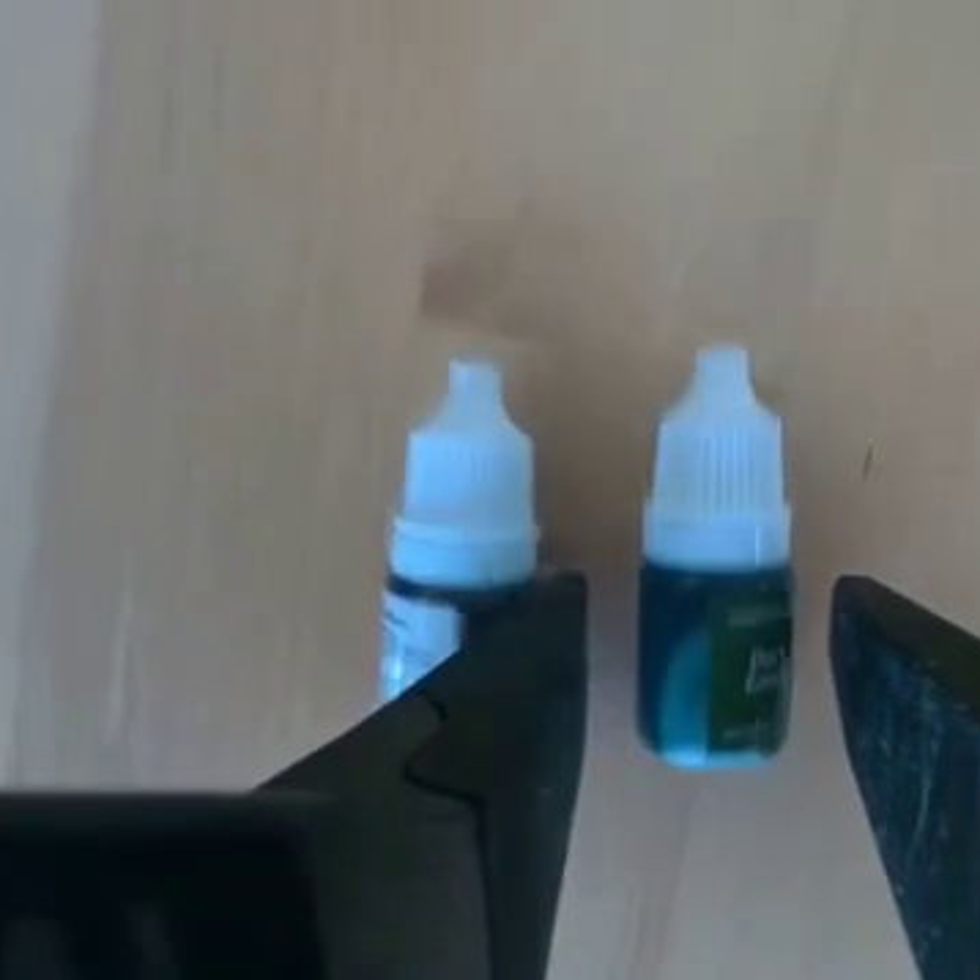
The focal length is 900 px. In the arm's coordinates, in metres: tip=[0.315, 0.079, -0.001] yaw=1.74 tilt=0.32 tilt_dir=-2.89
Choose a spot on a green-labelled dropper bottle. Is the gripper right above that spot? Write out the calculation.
Green-labelled dropper bottle: pixel (713, 603)
Where the gripper would land: (706, 645)
Gap right in the image ~ 0.000 m
Gap up in the image ~ 0.007 m
Image right, in the arm's axes = (cos(yaw), sin(yaw)) = (cos(1.74), sin(1.74)) = (-0.168, 0.986)
Image up, in the arm's axes = (-sin(yaw), cos(yaw)) = (-0.986, -0.168)
Move = gap right * image right + gap up * image up = 0.000 * (-0.168, 0.986) + 0.007 * (-0.986, -0.168) = (-0.007, -0.001) m
New position = tip + move = (0.315, 0.079) + (-0.007, -0.001) = (0.308, 0.078) m
Length of the move = sqrt((-0.007)**2 + (-0.001)**2) = 0.007 m
Lined up (within 0.02 m)? 0.007 < 0.02, so yes
